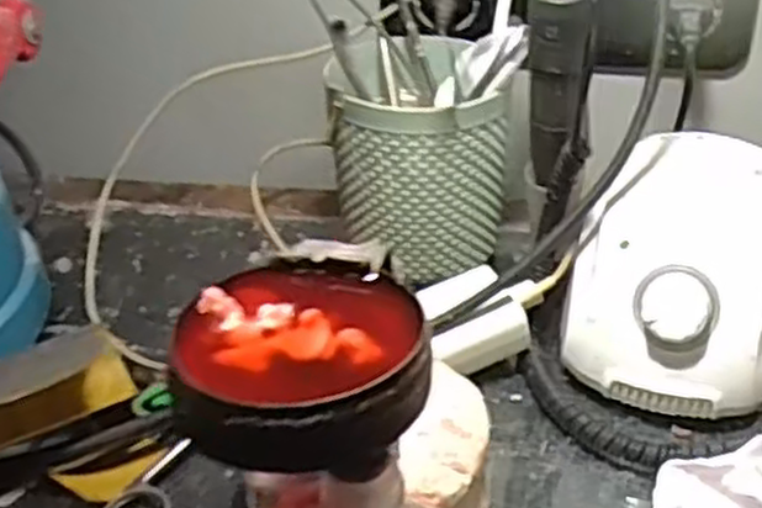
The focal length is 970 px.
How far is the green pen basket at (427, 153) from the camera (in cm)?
52.8
